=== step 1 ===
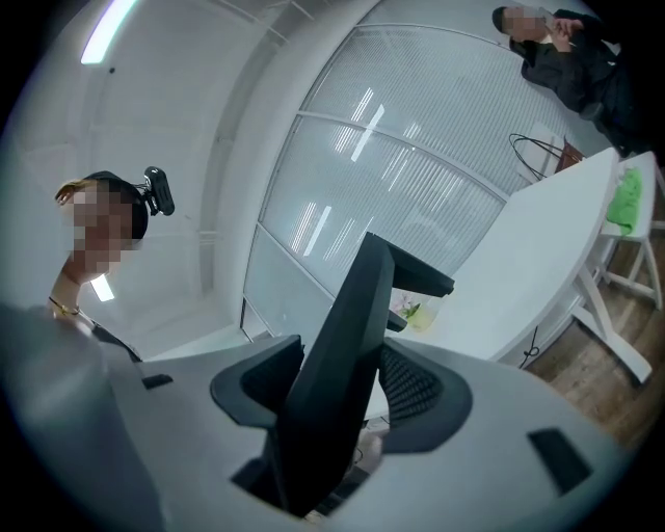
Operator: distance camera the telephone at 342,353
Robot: 0.09 metres
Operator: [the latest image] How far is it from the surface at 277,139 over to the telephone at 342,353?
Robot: 1.64 metres
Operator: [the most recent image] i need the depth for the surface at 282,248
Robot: 1.30 metres
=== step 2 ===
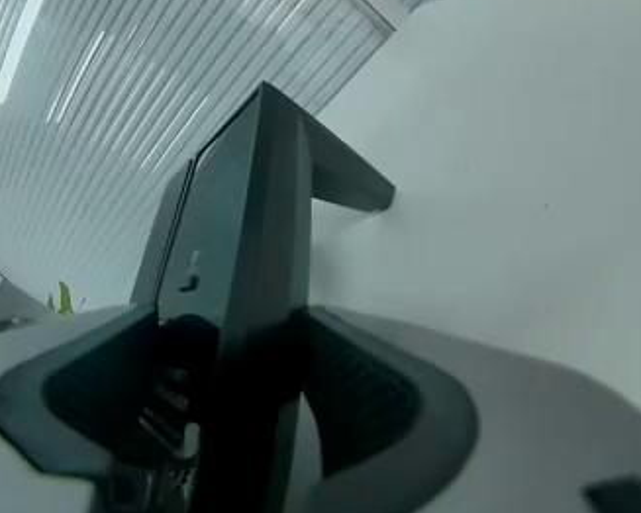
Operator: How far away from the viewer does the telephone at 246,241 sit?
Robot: 0.09 metres
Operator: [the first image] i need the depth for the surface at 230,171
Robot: 1.64 metres
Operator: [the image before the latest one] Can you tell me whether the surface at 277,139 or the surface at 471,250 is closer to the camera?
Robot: the surface at 471,250
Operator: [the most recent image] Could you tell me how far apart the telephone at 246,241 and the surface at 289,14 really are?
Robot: 0.41 metres
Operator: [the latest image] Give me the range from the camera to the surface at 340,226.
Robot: 0.22 metres
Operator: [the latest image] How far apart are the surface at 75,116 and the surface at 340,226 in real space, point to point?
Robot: 0.50 metres
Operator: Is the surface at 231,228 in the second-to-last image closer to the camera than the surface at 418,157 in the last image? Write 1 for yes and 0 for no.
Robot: 0
